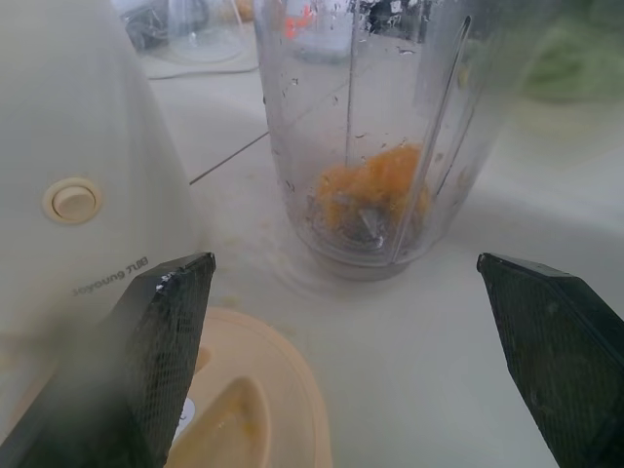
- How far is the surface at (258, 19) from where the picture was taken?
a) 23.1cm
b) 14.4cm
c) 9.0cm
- b) 14.4cm
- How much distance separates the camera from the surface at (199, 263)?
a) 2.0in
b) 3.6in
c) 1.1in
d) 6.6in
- b) 3.6in
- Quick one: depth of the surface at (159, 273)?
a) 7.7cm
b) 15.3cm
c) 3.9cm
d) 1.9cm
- a) 7.7cm
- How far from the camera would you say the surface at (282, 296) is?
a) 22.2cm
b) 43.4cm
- a) 22.2cm
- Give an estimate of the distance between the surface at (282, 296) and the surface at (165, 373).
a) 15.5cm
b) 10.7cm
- a) 15.5cm
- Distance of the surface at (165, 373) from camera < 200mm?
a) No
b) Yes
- b) Yes
